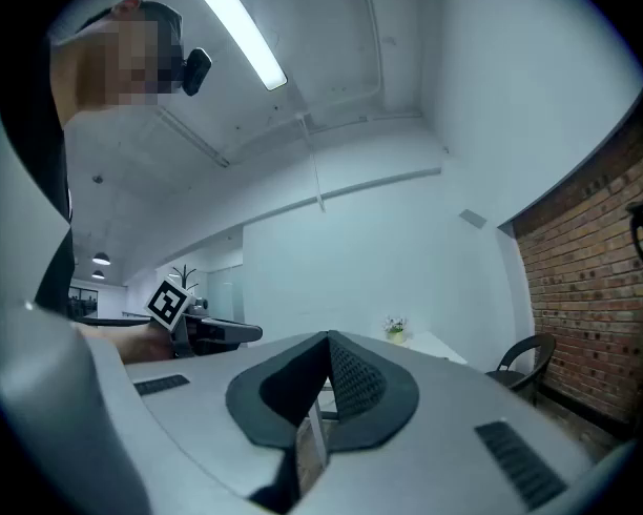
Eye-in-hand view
Prompt: Guess how far the surface at (464,299) is from the lens.
A. 97 cm
B. 180 cm
Response: A

Prompt: Guess how far the surface at (204,344) is from the lens.
A. 40 cm
B. 12 cm
C. 22 cm
D. 6 cm
Response: C

Prompt: Guess how far the surface at (360,240) is from the lens.
A. 286 cm
B. 596 cm
C. 137 cm
D. 66 cm
Response: C

